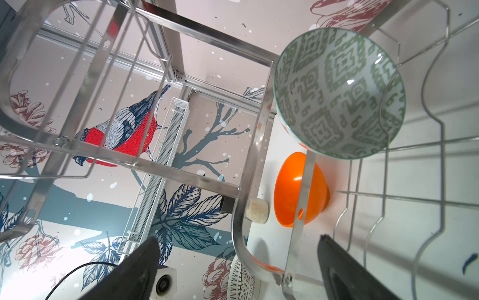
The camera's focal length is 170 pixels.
### What's the vertical misalignment between the gripper heading and the grey-green patterned bowl near (337, 93), seen in the wrist cam in millimeters?
53 millimetres up

### tool tip to the orange bowl near (293, 189), distance please
(in millimeters)
~241 millimetres

### Where is the grey-green patterned bowl near (337, 93) left-right relative to the gripper fingers, and how far in millimeters?
114 millimetres right

### Give the along-axis distance from the fingertip plane to the grey-green patterned bowl near (337, 93). (in millimeters)
~134 millimetres

